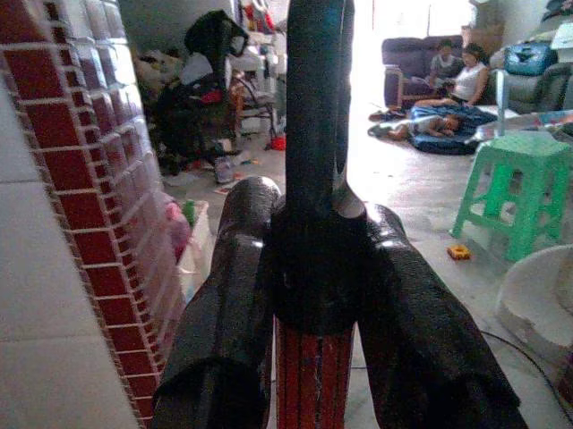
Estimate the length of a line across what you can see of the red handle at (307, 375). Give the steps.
Physical span: about 1.9 cm
Opposite edges: (277, 375), (348, 375)
Apparent span = 348 - 277 = 71 px
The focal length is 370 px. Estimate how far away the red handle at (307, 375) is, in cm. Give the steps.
Depth = focal length * physical span / apparent span = 370 * 1.9 / 71 = 9.9 cm
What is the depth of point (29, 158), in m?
0.39
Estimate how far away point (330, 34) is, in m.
0.06
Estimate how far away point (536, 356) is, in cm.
100.5
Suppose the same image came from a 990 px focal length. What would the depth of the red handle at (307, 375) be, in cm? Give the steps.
Depth = focal length * physical span / apparent span = 990 * 1.9 / 71 = 26.5 cm
